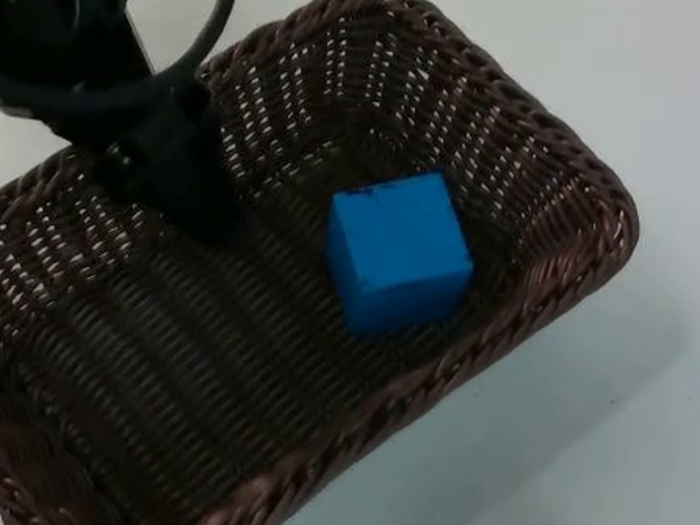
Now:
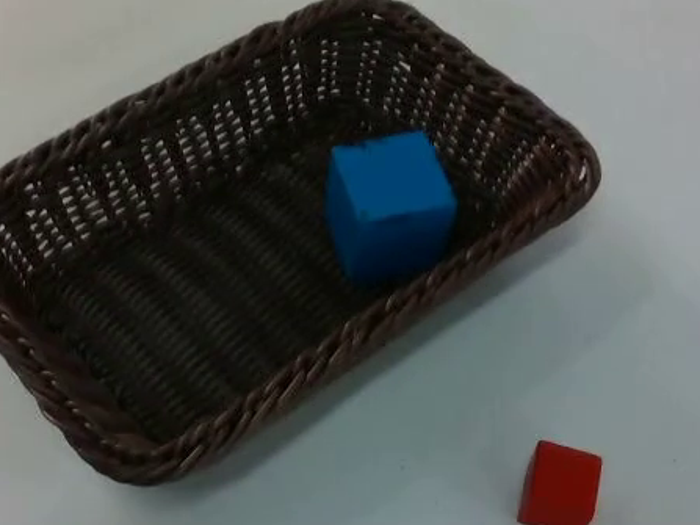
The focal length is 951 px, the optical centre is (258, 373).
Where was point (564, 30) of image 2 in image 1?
[607, 4]
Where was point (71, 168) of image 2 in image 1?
[39, 209]
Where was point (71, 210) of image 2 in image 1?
[41, 252]
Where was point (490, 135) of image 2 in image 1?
[515, 166]
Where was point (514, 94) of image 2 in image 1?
[545, 127]
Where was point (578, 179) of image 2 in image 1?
[613, 238]
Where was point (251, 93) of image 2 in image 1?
[245, 106]
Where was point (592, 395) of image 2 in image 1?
[613, 472]
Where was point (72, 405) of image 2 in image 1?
[37, 523]
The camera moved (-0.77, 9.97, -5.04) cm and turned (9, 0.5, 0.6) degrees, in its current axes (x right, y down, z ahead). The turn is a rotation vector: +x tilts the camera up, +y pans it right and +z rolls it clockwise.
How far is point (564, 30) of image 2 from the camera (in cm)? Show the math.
In image 1: (607, 4)
Lens distortion: small
Corrected for the turn = (607, 4) rotated by (-9, -0.5, -0.6) degrees = (579, 165)
Shift in y = 165 - 30 = 135 px
Pixels from centre = 165 - 373 = -208 px
Depth = (focal length × move down - pixels from centre × move ahead) / shift = (951 × 9.97 - (-208) × (-5.04)) / 135 = (9481.47 - 1048.32) / 135 = 8433.15 / 135 = 62.5 cm
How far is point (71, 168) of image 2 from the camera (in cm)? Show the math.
In image 1: (39, 209)
Lens distortion: small
Corrected for the turn = (39, 209) rotated by (-9, -0.5, -0.6) degrees = (33, 362)
Shift in y = 362 - 168 = 194 px
Pixels from centre = 362 - 373 = -11 px
Depth = (focal length × move down - pixels from centre × move ahead) / shift = (951 × 9.97 - (-11) × (-5.04)) / 194 = (9481.47 - 55.44) / 194 = 9426.03 / 194 = 48.6 cm
